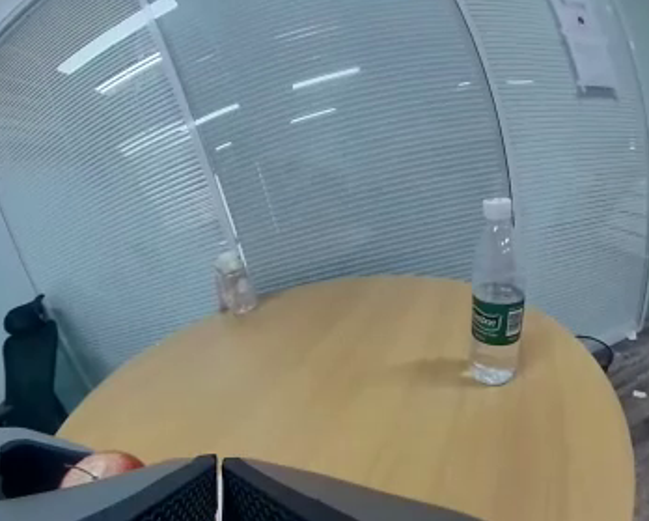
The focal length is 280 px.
> I need the actual distance from the point at 36,266 to the point at 379,480, not the on-screen one. (in inches) Number only.
60
> how far away is the apple at 110,467 from the camera in this shot
(in inches) Number only.
5
> Please tell me the depth of the point at 114,275 as seen from the camera. (in inches) Number only.
37
> Determine whether the point at 418,217 is positioned at a distance of less than 64 inches from the camera.
yep
> Let me check the distance from the apple at 110,467 to the point at 418,217. (in inches) Number only.
42
> What's the camera's distance to the point at 109,273? (in inches) Number only.
36
